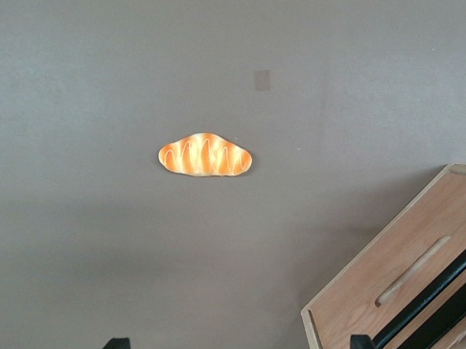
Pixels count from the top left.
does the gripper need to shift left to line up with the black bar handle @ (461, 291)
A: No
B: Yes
A
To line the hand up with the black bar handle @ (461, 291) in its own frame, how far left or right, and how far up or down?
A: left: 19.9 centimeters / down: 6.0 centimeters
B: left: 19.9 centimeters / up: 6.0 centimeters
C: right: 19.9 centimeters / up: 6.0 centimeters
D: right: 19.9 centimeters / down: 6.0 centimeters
D
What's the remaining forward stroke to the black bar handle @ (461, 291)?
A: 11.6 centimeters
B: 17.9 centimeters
B
